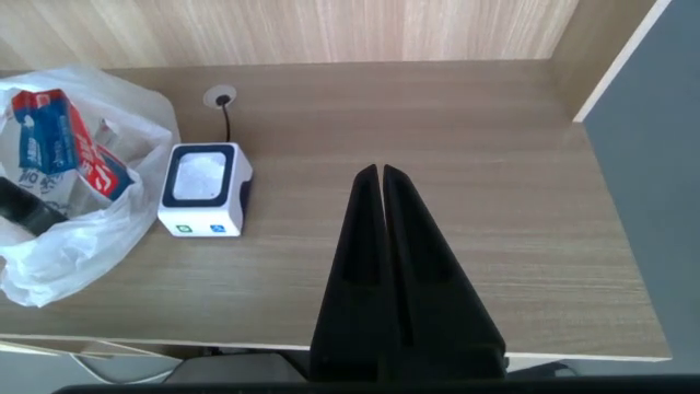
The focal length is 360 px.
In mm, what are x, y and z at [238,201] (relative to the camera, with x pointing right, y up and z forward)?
(-146, -9, 468)

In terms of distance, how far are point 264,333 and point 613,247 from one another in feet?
1.451

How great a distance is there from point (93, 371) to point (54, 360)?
0.469ft

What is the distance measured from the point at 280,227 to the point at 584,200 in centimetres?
41.0

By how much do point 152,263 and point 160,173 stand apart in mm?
121

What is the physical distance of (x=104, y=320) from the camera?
16.76 inches

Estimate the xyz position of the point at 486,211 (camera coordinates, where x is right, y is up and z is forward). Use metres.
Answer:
(0.181, -0.023, 0.477)

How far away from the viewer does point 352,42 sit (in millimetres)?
594

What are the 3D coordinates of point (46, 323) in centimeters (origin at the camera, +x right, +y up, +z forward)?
(-36.7, -15.6, 42.7)

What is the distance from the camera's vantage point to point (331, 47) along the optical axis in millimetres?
604

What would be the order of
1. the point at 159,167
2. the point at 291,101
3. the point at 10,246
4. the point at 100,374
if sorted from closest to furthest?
the point at 10,246 < the point at 159,167 < the point at 291,101 < the point at 100,374

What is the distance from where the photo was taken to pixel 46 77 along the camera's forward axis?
0.444 m

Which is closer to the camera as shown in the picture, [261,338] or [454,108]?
[261,338]

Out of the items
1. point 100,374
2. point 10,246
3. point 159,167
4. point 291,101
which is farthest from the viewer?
point 100,374

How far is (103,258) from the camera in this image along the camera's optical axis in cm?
42.6

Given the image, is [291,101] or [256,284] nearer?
[256,284]

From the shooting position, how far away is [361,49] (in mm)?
607

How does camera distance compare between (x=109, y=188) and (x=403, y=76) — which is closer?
(x=109, y=188)

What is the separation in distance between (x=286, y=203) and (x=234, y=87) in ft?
0.855

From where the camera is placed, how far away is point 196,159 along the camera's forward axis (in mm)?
466

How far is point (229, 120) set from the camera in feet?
1.915

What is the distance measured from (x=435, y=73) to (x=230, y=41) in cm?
35.2

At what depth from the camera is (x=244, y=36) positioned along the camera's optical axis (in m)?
0.591
